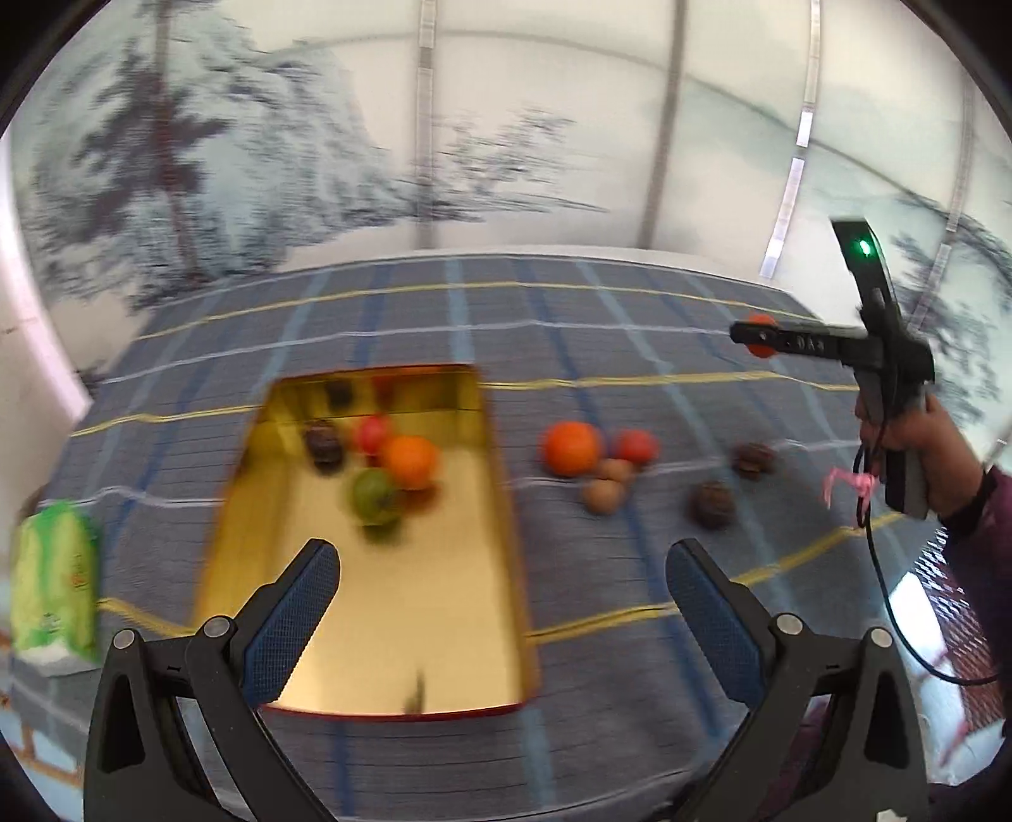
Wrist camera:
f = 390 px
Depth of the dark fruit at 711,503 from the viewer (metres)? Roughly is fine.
From the lens, the dark fruit at 711,503 is about 0.25 metres away.

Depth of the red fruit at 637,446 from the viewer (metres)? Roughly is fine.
From the lens, the red fruit at 637,446 is about 0.28 metres away.

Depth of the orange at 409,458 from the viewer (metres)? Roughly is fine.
From the lens, the orange at 409,458 is about 0.25 metres away.

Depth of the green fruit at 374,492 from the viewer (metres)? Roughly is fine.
From the lens, the green fruit at 374,492 is about 0.23 metres away.

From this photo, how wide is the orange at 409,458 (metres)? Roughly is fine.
In reality, the orange at 409,458 is 0.04 metres wide.

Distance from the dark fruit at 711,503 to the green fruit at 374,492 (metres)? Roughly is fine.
Taking depth into account, the green fruit at 374,492 and the dark fruit at 711,503 are 0.23 metres apart.

